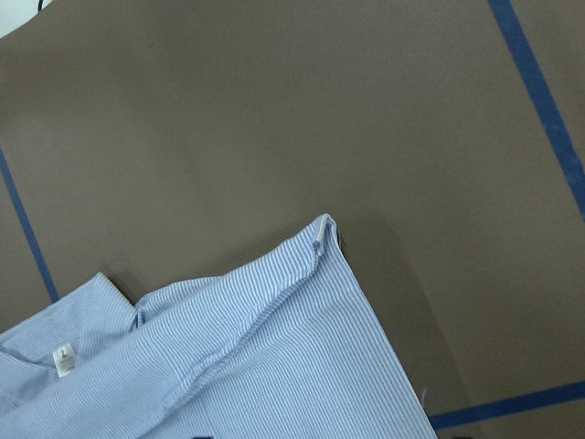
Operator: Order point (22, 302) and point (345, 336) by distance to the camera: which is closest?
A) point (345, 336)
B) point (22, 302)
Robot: A
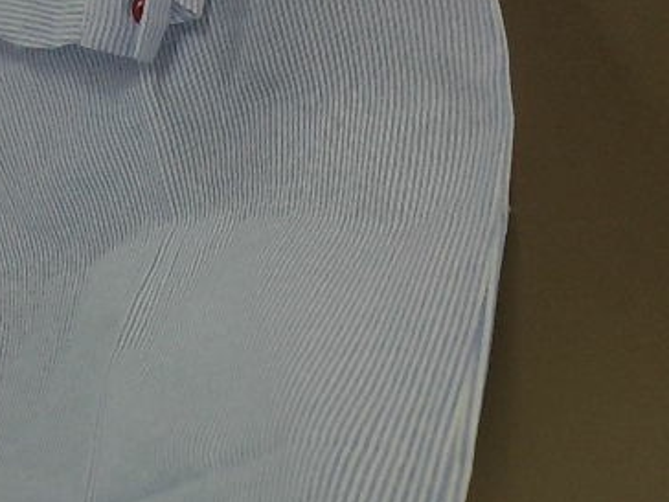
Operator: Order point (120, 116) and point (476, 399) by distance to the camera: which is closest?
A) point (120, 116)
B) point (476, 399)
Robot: B
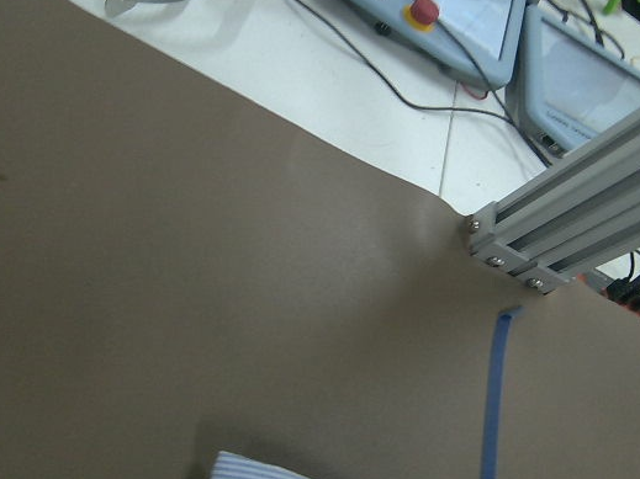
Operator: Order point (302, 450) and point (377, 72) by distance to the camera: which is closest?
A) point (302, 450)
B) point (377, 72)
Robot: A
